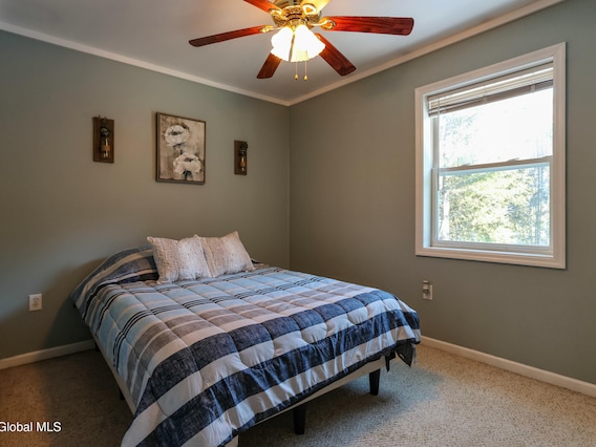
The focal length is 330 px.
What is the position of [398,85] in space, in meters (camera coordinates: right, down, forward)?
(0.90, -1.24, 2.99)

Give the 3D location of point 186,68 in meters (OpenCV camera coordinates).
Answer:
(-1.05, -1.45, 3.10)

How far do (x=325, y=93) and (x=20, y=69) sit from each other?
2661 millimetres

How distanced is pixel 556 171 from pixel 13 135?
12.3 feet

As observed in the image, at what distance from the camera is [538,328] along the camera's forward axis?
7.45 feet

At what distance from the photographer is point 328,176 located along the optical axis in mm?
3617

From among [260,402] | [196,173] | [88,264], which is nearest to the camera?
[260,402]

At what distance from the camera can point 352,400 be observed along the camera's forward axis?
2009 millimetres

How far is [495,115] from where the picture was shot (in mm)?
2543

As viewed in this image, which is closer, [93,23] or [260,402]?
[260,402]

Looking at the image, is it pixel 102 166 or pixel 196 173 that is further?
pixel 196 173

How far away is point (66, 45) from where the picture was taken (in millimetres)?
2590

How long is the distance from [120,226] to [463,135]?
299 centimetres

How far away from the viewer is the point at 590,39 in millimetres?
2046

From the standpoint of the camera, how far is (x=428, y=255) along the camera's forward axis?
281 cm

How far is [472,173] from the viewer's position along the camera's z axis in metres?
2.67

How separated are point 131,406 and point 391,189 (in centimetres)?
252

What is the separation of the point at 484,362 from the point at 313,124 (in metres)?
2.79

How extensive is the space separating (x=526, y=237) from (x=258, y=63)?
260cm

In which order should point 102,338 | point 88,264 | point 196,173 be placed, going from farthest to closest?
1. point 196,173
2. point 88,264
3. point 102,338

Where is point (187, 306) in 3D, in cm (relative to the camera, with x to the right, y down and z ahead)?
(-62, 46, 183)

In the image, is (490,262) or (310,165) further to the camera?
(310,165)

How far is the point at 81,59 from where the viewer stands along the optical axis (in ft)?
8.73
